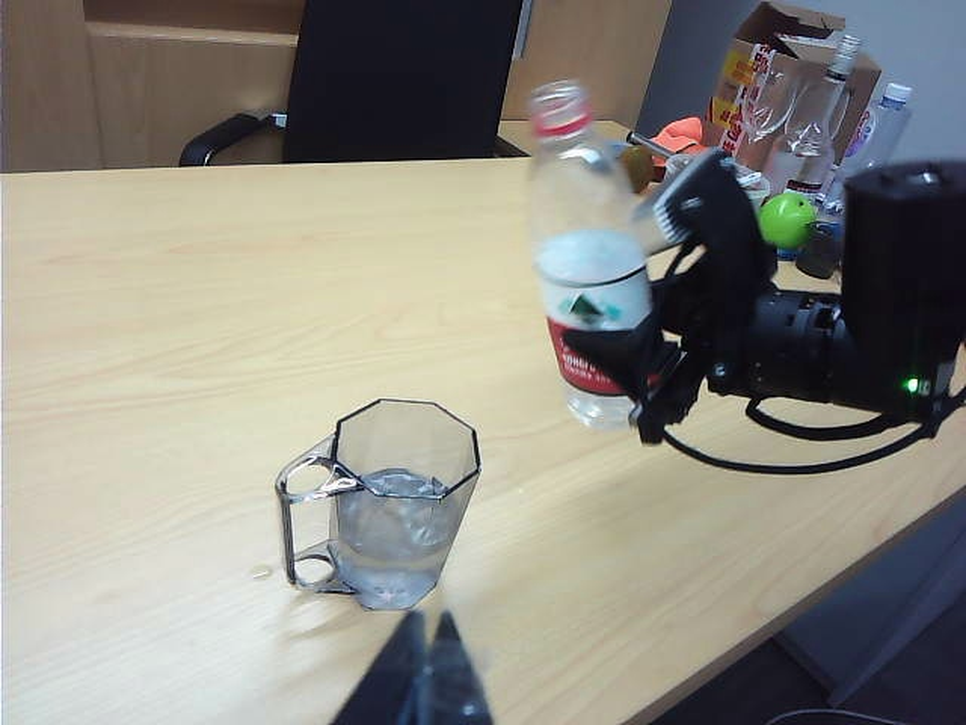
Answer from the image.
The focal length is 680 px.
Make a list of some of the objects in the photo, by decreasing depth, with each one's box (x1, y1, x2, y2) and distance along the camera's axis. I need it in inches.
black office chair: [180, 0, 521, 166], 53.6 in
wooden cabinet: [3, 0, 670, 171], 49.0 in
wine glass: [737, 63, 798, 163], 43.9 in
clear glass bottle: [764, 35, 860, 201], 43.6 in
cardboard box: [702, 2, 881, 169], 42.6 in
clear glass mug: [275, 399, 480, 609], 16.3 in

